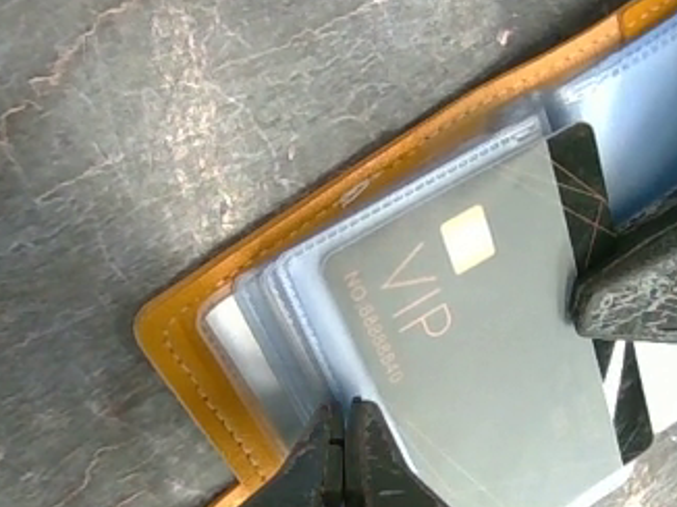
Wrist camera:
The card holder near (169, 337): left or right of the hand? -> left
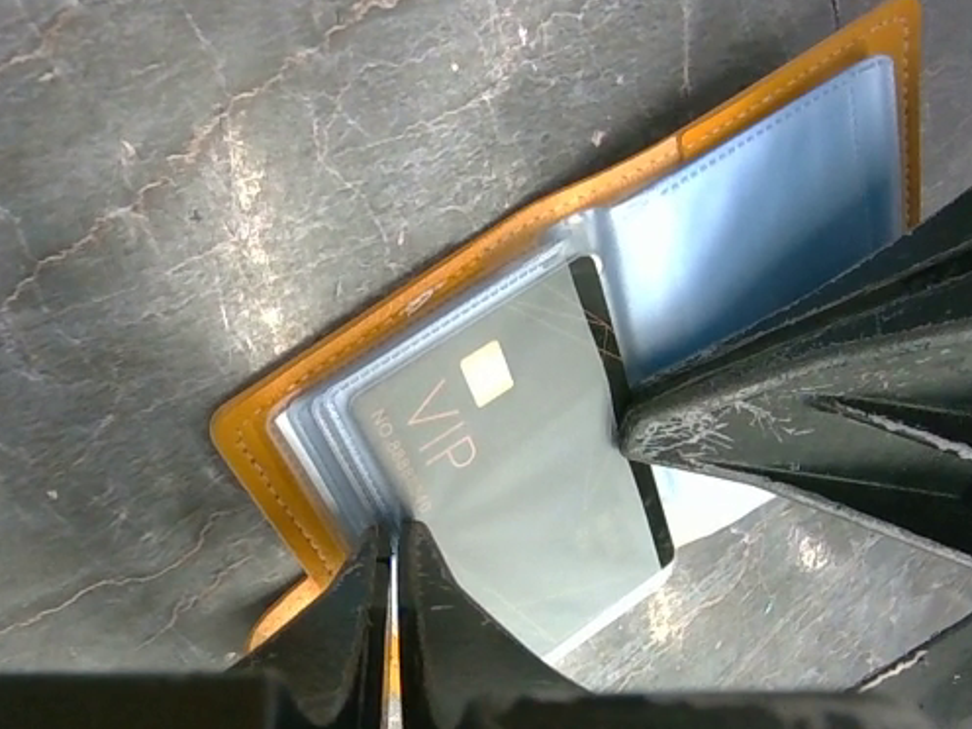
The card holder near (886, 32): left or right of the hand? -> right
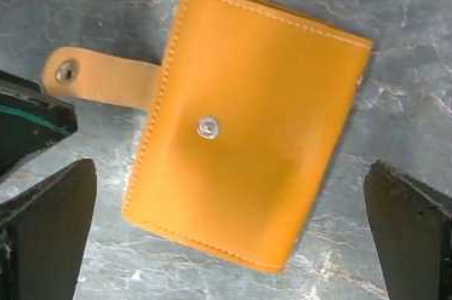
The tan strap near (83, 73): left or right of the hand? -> left
